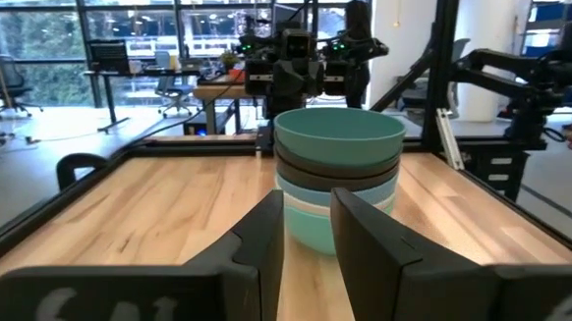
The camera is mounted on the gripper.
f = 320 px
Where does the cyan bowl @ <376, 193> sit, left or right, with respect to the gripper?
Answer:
Right
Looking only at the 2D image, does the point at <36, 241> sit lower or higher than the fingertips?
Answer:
Lower
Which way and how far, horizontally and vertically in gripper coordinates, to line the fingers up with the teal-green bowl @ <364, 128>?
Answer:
Right 10.3 cm, down 6.3 cm
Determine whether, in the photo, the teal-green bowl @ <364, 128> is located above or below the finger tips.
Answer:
Above
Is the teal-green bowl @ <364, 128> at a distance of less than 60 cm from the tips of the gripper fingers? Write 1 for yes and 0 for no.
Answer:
1
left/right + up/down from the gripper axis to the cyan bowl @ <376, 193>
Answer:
Right 9.4 cm, down 10.4 cm
